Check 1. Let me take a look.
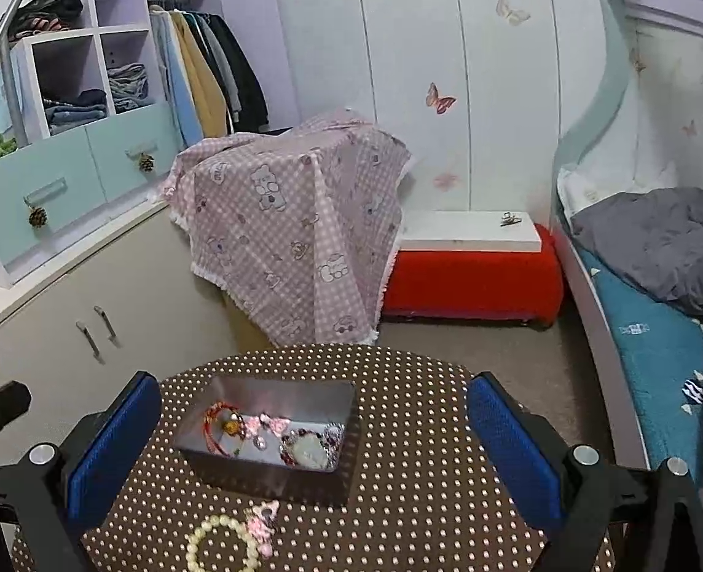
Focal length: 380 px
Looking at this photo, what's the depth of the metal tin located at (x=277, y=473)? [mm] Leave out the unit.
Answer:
264
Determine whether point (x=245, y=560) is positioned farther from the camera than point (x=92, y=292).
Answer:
Nope.
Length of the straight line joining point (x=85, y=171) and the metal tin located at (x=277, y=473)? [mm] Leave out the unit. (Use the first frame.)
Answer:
945
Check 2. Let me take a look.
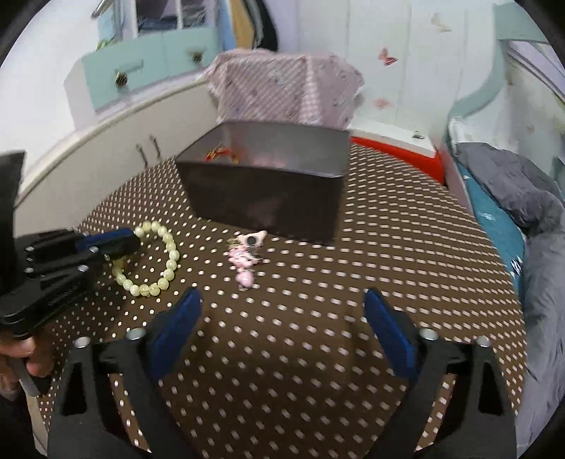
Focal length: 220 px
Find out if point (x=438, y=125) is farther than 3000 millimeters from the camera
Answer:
Nope.
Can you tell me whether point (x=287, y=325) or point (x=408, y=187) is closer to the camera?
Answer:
point (x=287, y=325)
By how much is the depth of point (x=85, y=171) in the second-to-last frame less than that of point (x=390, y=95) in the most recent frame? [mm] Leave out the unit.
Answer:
334
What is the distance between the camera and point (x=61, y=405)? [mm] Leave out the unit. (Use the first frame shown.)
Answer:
659
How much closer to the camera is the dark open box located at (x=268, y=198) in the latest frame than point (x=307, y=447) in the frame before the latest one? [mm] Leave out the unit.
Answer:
172
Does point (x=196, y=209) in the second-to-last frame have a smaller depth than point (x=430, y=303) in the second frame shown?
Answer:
Nope.
